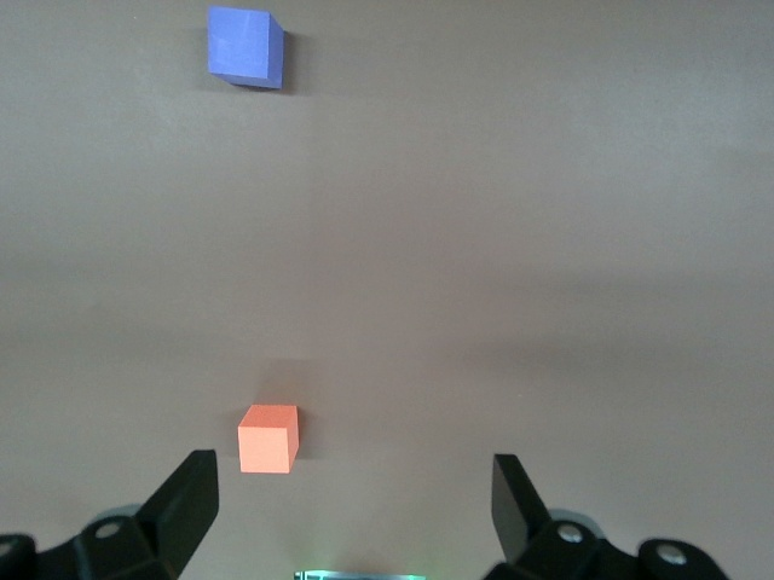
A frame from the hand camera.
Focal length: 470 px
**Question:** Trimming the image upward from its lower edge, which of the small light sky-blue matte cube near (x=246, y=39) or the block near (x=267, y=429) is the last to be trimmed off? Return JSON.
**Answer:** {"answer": "the small light sky-blue matte cube"}

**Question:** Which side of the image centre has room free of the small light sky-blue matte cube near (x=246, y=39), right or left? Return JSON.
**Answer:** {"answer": "right"}

